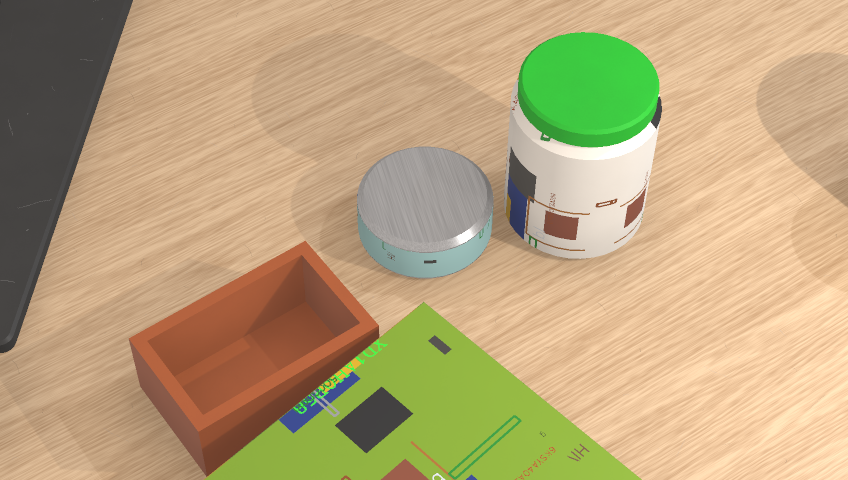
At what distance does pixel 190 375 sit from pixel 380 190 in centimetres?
16.4

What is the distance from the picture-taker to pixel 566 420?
875 mm

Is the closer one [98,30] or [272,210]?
[272,210]

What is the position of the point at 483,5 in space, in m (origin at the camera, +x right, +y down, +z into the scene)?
(0.043, -0.168, 1.152)

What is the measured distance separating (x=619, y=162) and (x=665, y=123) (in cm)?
15.7

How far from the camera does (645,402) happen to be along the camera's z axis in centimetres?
94.7

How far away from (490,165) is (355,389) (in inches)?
9.13

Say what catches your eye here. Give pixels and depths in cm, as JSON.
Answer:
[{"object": "jar", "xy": [581, 144], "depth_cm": 92.6}, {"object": "can", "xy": [425, 212], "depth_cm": 98.9}]

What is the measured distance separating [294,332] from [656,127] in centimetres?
24.8

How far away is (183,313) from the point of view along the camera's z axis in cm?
92.3

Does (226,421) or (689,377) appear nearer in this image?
(226,421)

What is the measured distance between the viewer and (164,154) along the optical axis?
1063 mm

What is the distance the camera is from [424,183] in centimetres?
100.4

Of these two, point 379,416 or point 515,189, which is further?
point 515,189

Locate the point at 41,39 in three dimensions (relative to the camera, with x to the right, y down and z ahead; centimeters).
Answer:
(-26.4, -13.8, 111.1)

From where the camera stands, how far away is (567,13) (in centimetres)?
114.8

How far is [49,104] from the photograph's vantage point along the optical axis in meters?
1.074

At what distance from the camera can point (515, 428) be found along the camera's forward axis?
87.2 cm
